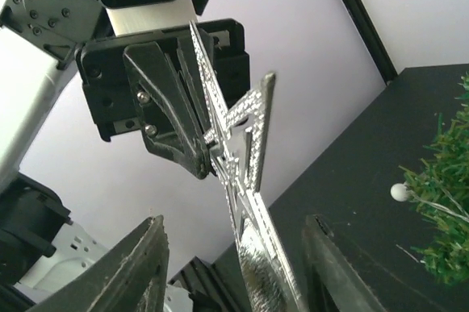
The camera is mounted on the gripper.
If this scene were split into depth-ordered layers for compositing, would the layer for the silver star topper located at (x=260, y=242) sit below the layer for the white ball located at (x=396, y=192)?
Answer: no
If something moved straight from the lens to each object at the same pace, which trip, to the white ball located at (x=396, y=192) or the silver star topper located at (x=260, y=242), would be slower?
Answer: the white ball
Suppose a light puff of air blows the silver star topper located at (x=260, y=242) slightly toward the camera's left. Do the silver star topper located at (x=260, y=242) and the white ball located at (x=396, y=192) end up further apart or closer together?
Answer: further apart
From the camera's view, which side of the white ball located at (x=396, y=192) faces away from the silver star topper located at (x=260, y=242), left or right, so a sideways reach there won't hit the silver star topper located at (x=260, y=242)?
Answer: right
